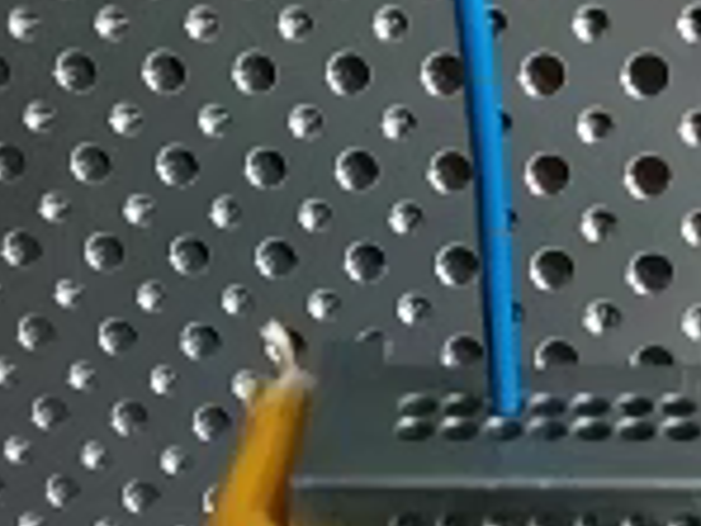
**Question:** Determine the additional camera distance of point <296, 343> over point <499, 433>.
(A) 0.11 m
(B) 0.20 m
**Answer:** (B)

**Question:** Depth comparison between point <390, 390> and point <7, 2>: which is farther?
(A) point <390, 390>
(B) point <7, 2>
**Answer:** (B)

**Question:** Say which is more distant from the camera: point <632, 315> or the grey connector at <547, 443>.
(A) the grey connector at <547, 443>
(B) point <632, 315>
**Answer:** (B)

**Question:** Depth ordering question: point <343, 476> in front of point <196, 191> relative to the camera?
(A) Yes
(B) No
**Answer:** (A)

